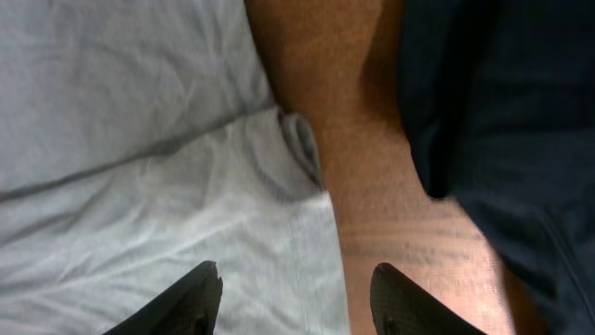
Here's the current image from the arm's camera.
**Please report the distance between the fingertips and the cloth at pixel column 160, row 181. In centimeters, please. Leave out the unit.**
9.2

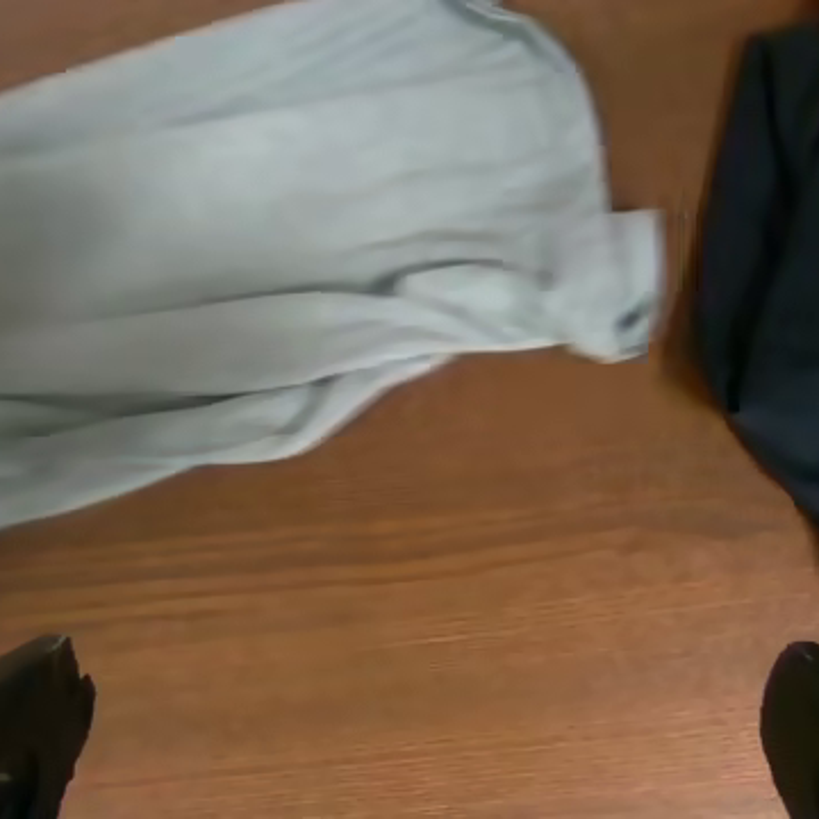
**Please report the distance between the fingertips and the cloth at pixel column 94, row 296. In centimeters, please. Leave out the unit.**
36.3

